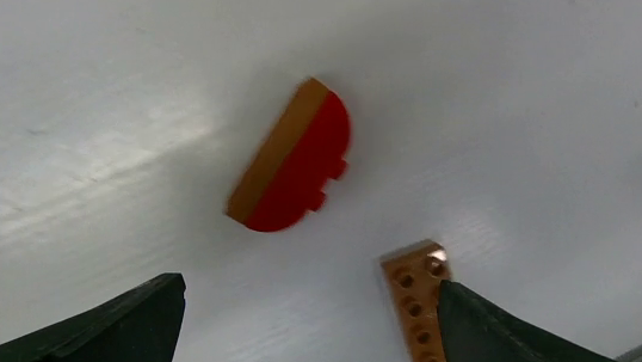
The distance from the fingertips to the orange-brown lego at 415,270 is 9.4 cm.
